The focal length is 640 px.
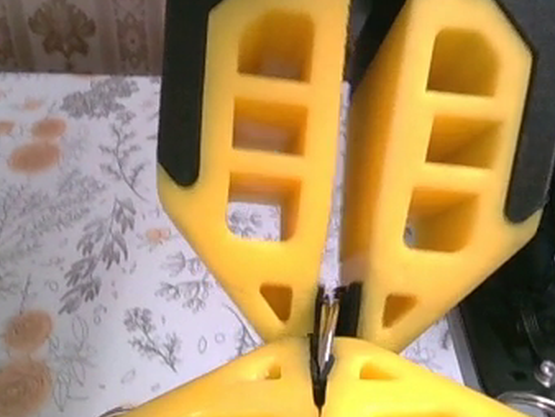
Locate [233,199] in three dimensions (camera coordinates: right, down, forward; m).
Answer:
(-0.007, -0.002, 0.102)

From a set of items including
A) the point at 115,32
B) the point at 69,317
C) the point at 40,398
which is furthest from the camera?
the point at 115,32

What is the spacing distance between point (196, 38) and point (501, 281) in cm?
36.5

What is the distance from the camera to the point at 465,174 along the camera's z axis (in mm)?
95

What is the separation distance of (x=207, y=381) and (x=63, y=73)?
0.67 m

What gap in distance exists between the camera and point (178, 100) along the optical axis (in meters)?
0.09

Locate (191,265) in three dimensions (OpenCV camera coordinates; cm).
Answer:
(-5.8, 3.7, 44.5)

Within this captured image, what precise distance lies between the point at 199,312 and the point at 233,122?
33.1 centimetres

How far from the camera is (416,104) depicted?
9.3cm

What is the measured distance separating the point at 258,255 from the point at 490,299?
35.0 cm

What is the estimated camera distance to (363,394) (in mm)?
76

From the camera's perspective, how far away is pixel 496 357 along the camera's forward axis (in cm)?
38.6

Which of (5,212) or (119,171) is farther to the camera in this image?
(119,171)

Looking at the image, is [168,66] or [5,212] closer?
[168,66]

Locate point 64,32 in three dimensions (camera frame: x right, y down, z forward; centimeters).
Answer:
(-22.1, -18.4, 65.8)

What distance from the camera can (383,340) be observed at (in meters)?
0.10

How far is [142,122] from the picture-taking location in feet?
1.87

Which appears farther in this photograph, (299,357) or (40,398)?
(40,398)

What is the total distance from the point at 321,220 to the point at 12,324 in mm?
358

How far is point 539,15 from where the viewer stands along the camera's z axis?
91 mm

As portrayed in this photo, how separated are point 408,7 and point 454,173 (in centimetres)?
2.6

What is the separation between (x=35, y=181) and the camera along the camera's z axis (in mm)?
504

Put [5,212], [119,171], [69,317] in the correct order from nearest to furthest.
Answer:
[69,317] → [5,212] → [119,171]
